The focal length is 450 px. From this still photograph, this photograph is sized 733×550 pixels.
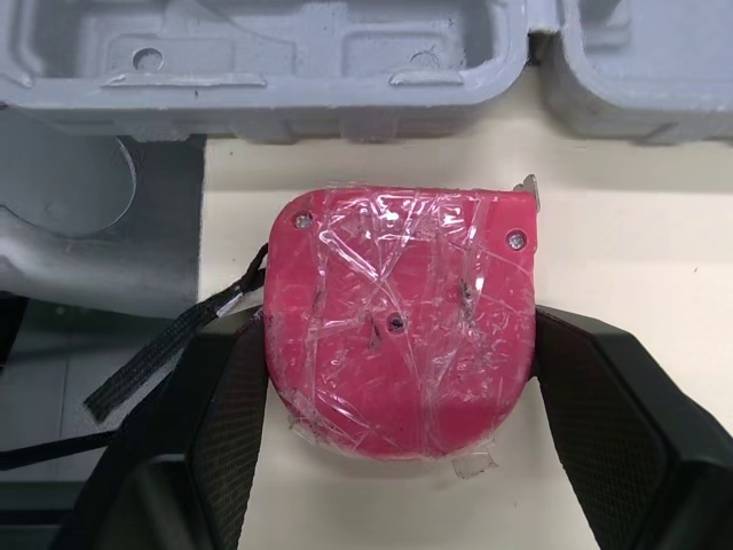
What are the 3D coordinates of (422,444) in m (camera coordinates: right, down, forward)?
(0.011, 0.032, 0.087)

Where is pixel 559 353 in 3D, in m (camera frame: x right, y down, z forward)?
(0.038, 0.014, 0.087)

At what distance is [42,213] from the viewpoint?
0.17 m

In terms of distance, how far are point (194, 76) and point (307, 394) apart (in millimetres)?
69

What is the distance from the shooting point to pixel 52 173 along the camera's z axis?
0.17 m

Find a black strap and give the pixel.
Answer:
(173, 350)

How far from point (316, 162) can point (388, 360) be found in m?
0.05

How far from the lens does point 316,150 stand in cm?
11.2

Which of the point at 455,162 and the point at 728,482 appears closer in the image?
the point at 728,482

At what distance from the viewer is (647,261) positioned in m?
0.11

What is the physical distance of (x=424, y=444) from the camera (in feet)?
0.29

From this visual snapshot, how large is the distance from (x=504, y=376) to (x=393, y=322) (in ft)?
0.08

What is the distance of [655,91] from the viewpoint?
94 millimetres

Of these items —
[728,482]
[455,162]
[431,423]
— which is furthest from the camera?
[455,162]

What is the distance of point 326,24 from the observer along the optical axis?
10.8 cm

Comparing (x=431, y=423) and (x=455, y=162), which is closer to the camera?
(x=431, y=423)

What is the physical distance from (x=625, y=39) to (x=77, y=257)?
207mm

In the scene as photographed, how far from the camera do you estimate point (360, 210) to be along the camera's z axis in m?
0.09
